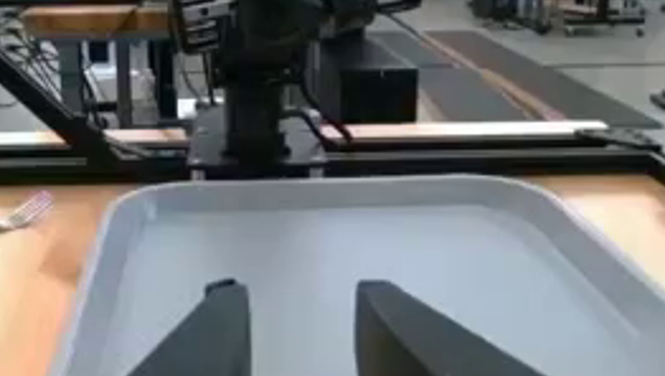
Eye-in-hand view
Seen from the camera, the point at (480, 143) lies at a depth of 85.2 cm.
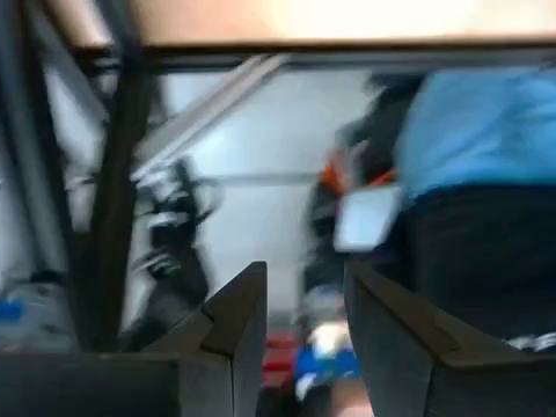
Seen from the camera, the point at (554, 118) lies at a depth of 38.0 cm.
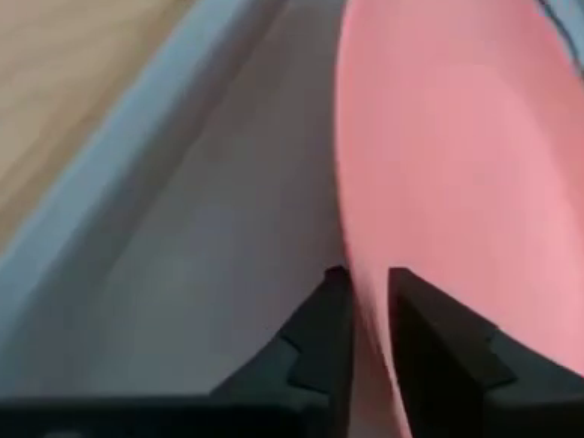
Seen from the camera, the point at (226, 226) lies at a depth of 12.6 cm.
